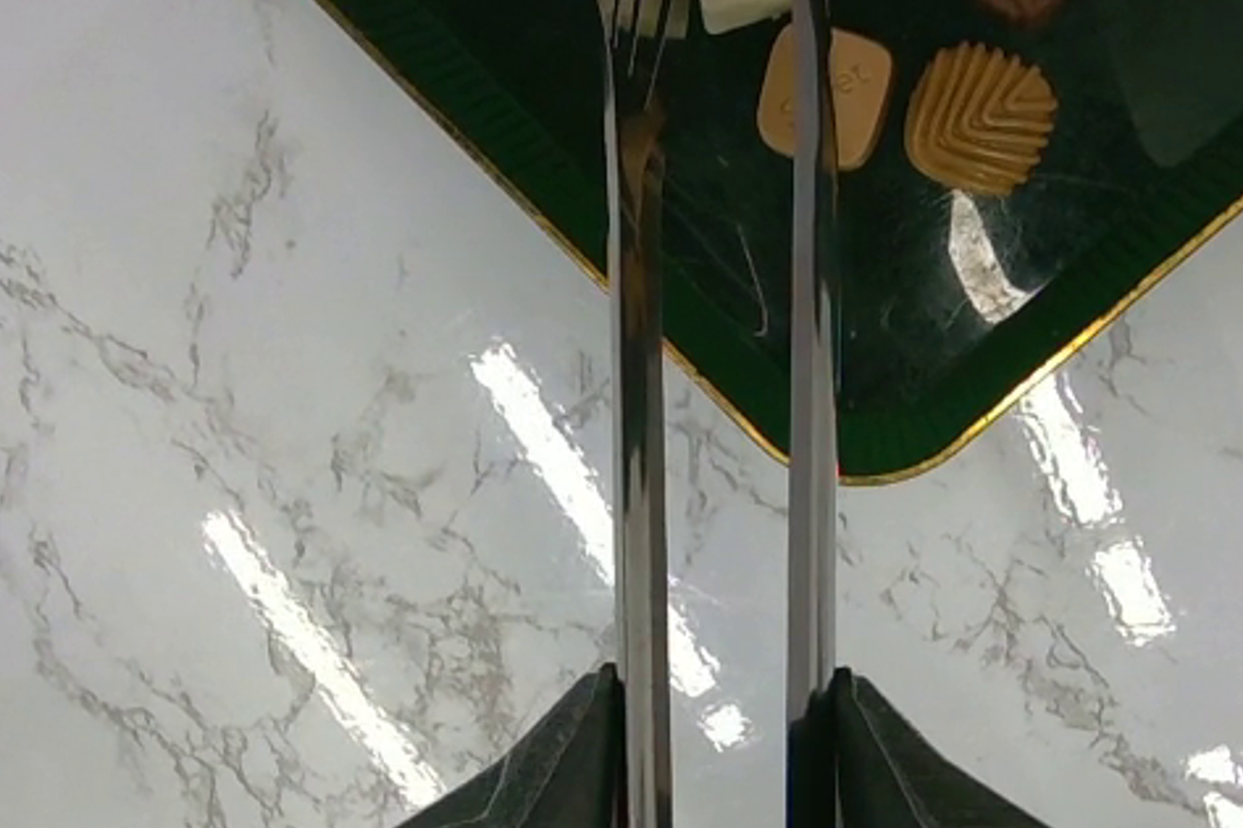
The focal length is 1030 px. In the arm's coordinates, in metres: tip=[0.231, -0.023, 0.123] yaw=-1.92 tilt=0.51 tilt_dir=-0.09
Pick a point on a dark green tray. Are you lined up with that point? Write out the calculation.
Dark green tray: pixel (1210, 46)
Going straight down, the gripper lands at: (792, 470)
Gap right in the image ≈ 0.084 m
Gap up in the image ≈ 0.094 m
Image right, in the arm's axes = (cos(yaw), sin(yaw)) = (cos(-1.92), sin(-1.92)) = (-0.342, -0.940)
Image up, in the arm's axes = (-sin(yaw), cos(yaw)) = (0.940, -0.342)
Move = gap right × image right + gap up × image up = 0.084 × (-0.342, -0.940) + 0.094 × (0.940, -0.342) = (0.060, -0.111) m
New position = tip + move = (0.231, -0.023) + (0.060, -0.111) = (0.291, -0.134) m
Length of the move = √(0.060² + (-0.111)²) = 0.126 m
Lined up (within 0.02 m)? 0.126 ≥ 0.02, so no
